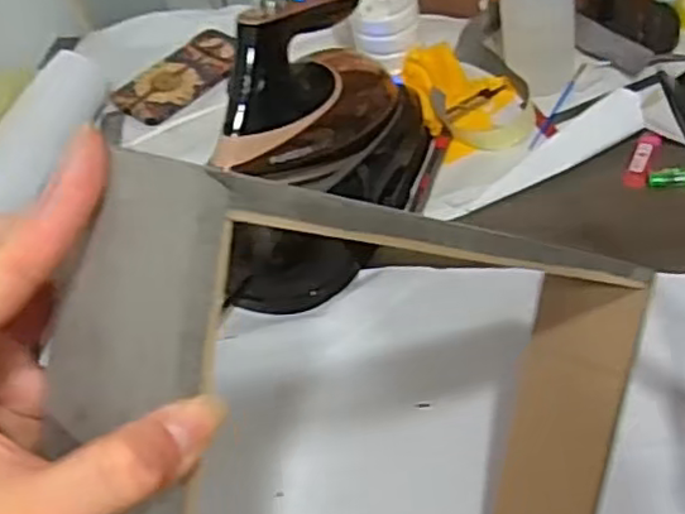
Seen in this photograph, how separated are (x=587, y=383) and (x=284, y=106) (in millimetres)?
380

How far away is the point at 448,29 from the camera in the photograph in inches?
36.77

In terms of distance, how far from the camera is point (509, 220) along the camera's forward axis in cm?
73.4

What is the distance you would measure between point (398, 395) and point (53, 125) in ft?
1.70

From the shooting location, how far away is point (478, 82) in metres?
0.88

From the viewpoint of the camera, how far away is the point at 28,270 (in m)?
0.24

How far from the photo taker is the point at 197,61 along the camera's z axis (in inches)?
39.59

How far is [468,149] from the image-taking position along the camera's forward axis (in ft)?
2.67

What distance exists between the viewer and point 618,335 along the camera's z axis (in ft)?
1.38

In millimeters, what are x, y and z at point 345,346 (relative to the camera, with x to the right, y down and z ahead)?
(7, 82, 680)

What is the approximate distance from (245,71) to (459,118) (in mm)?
271

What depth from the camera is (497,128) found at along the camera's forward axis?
2.696ft

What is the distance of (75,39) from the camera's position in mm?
1108

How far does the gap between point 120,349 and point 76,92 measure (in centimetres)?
77.1

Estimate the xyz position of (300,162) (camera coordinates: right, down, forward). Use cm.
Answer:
(-2.8, -7.7, 69.6)

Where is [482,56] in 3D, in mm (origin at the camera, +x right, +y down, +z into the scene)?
(171, -231, 911)

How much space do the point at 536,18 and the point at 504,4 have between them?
0.04 metres

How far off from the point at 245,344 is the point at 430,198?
0.784ft
